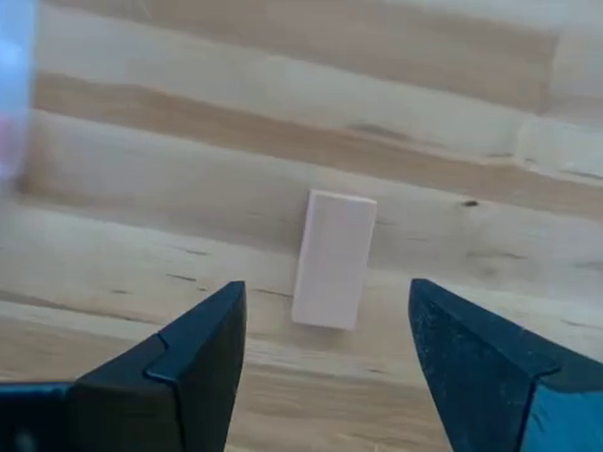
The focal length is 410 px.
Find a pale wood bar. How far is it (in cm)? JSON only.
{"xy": [333, 261], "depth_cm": 20.6}
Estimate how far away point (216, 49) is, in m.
0.19
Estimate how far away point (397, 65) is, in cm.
19.3
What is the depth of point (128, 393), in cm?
4.6
